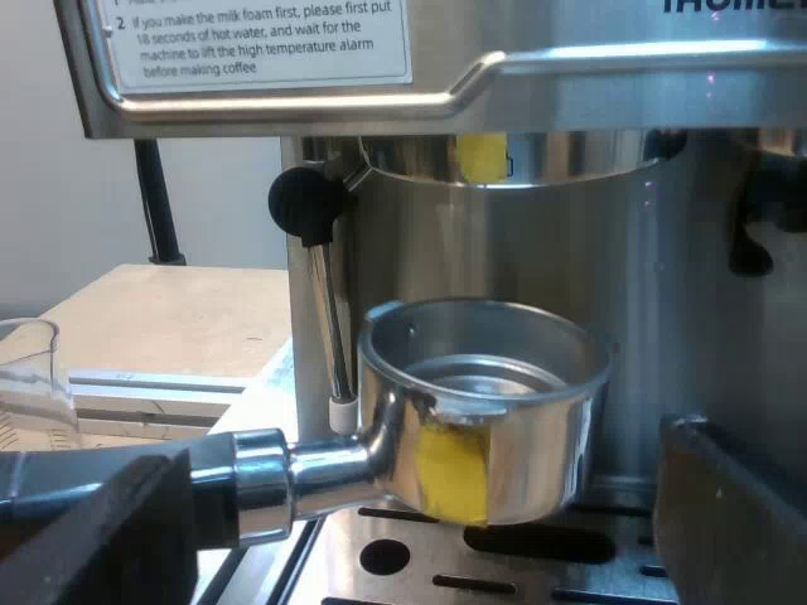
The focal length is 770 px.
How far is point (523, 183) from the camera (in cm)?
18.9
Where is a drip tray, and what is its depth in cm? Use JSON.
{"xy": [385, 555], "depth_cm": 29.3}
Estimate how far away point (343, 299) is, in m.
0.317
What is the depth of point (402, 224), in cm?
30.5
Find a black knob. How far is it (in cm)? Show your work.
Location: (307, 202)
Edge pixels: (269, 192), (335, 218)
Apparent size = √((335 − 269)² + (218 − 192)²) = 71 px
Actual size ≈ 2.8 cm
Distance = focal length × actual size ÷ apparent size = 770 × 2.8 ÷ 71 = 30.4 cm
